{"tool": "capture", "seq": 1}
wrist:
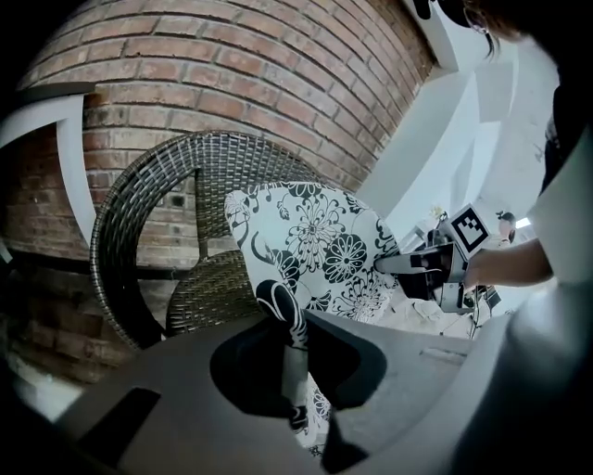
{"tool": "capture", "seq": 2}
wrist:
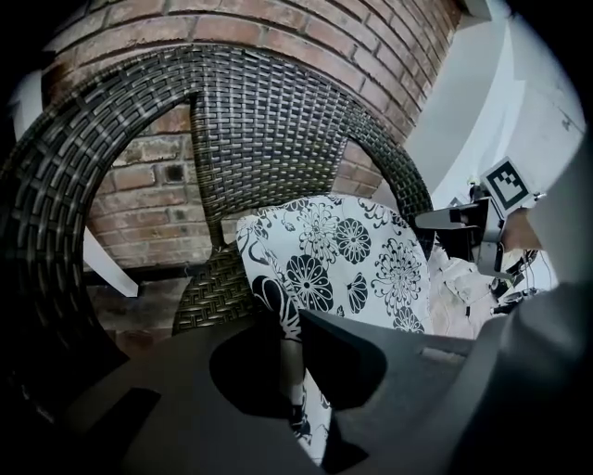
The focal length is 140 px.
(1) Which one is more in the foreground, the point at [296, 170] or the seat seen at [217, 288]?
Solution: I'd say the seat seen at [217, 288].
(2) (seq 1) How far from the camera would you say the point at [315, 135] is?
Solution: 38.5 centimetres, roughly.
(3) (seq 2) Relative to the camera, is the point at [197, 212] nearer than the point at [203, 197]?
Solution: No
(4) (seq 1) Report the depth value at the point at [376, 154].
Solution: Close to 50.9 centimetres.
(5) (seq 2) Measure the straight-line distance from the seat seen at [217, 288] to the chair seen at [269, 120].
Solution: Estimated: 26.5 centimetres.
